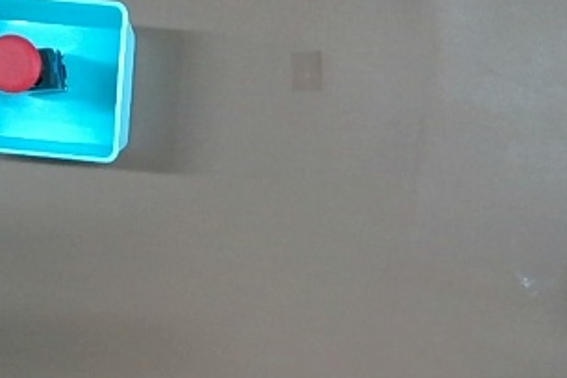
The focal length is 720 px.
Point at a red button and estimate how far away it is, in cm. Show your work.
Location: (12, 56)
Edges: (12, 36), (12, 91)
Span in pixels = 91 - 36 = 55 px
Real span ≈ 3.6 cm
Distance from the camera = focal length · real span / span in pixels = 720 · 3.6 / 55 = 47.1 cm
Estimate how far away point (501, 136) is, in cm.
56.8
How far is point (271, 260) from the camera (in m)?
0.580
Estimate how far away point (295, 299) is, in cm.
58.5
